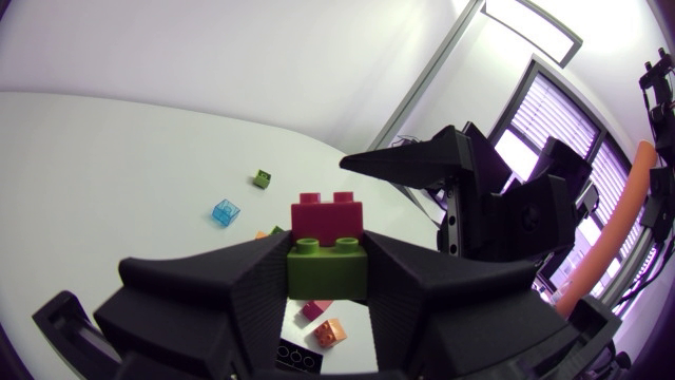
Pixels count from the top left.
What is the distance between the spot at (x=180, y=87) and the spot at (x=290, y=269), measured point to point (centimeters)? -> It's about 64.1 cm.
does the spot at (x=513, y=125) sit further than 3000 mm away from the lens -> No.
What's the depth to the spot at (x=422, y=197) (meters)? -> Depth: 1.322 m.
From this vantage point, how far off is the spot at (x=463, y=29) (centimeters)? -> Its depth is about 87.1 cm.
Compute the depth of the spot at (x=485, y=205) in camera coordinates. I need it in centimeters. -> 13.0 cm, roughly.
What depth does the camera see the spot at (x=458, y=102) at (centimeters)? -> 200.1 cm from the camera.
